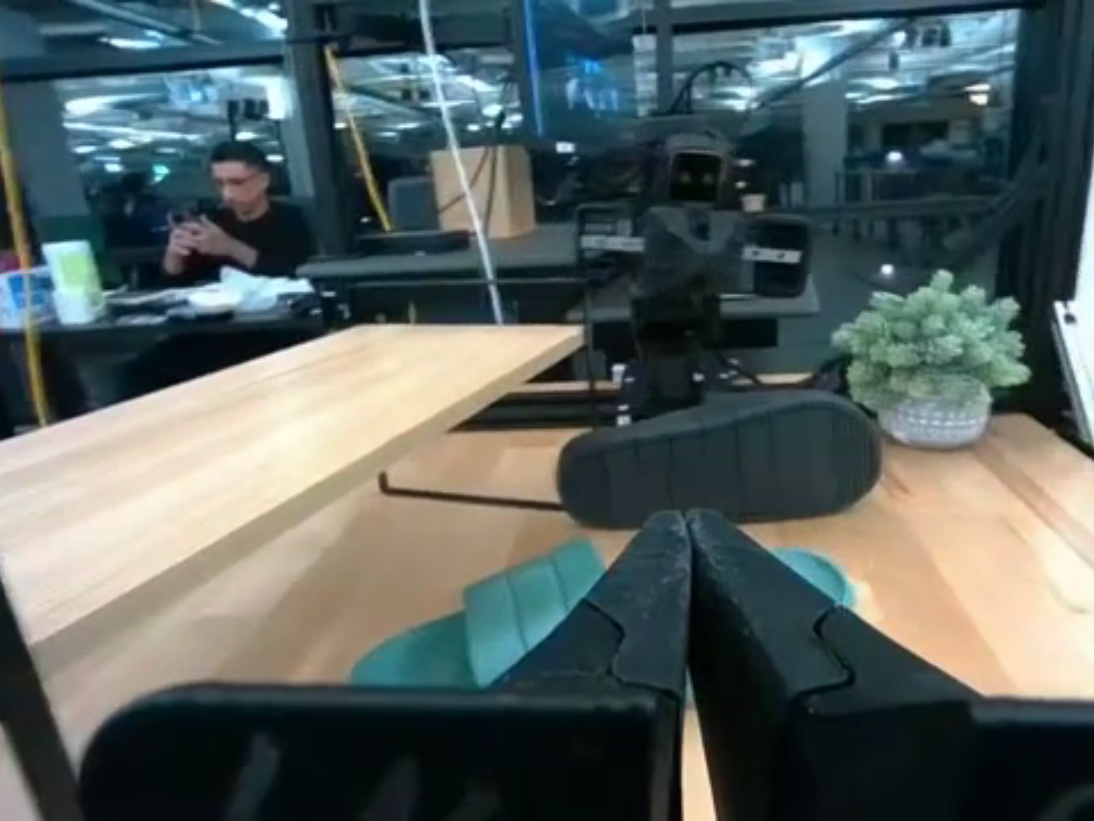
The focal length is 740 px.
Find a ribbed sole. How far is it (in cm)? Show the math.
Location: (766, 457)
Edges: (558, 466), (879, 450)
Apparent span = √((879 − 558)² + (466 − 450)²) = 321 px
Physical span ≈ 23.6 cm
Depth = focal length × physical span / apparent span = 740 × 23.6 / 321 = 54.4 cm
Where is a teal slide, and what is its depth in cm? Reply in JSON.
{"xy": [456, 651], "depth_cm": 36.2}
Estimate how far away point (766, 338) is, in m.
1.050
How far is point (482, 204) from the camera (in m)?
1.144
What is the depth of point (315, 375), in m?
0.437
